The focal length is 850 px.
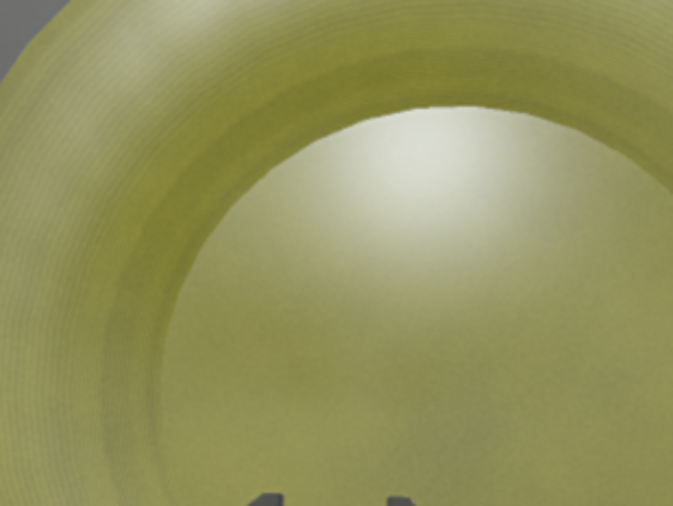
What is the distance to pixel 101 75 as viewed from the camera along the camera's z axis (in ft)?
0.50

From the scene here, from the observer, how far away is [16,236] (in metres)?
0.16

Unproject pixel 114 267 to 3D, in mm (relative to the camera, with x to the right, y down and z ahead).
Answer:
(-42, 3, 164)

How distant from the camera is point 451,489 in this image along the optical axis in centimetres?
17.1

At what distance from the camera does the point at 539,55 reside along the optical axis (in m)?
0.15

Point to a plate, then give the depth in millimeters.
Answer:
(454,269), 163 millimeters

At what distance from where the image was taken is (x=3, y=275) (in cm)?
16.1

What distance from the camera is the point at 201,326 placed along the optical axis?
0.555 feet

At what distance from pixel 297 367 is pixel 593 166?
6.9cm

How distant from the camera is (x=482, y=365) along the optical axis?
0.17 metres

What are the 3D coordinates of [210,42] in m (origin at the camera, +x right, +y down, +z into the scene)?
(-0.022, -0.037, 0.151)

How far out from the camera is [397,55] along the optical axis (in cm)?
15.2
